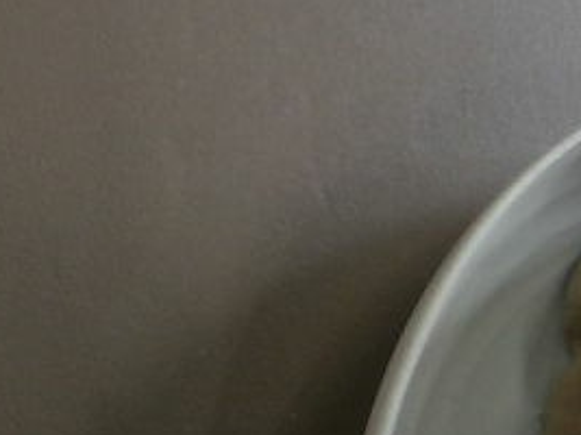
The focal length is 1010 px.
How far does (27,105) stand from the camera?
0.544ft

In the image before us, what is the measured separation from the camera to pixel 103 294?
166 millimetres

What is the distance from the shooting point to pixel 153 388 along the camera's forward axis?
0.166 meters

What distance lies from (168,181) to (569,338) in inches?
3.19

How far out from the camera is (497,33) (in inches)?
8.17

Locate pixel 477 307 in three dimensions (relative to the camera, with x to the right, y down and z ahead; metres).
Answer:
(0.034, 0.016, 0.185)

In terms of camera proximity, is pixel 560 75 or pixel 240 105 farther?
pixel 560 75

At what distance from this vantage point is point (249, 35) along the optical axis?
18.5 cm

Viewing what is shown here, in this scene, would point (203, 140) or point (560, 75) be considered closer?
point (203, 140)

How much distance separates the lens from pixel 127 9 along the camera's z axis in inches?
6.92

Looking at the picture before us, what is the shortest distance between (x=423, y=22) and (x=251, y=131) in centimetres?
4.5

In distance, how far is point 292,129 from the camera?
18.5 cm

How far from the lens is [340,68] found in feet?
0.627

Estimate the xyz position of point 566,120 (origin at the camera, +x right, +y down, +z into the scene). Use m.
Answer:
(0.058, -0.020, 0.211)

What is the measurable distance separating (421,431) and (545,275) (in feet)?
0.132

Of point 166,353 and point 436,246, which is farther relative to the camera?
point 436,246

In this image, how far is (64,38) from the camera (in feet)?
0.559

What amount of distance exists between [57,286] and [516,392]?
85mm

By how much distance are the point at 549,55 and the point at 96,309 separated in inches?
4.32

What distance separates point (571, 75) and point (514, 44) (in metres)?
0.015

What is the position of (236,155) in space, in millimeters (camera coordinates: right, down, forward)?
(-10, -11, 179)
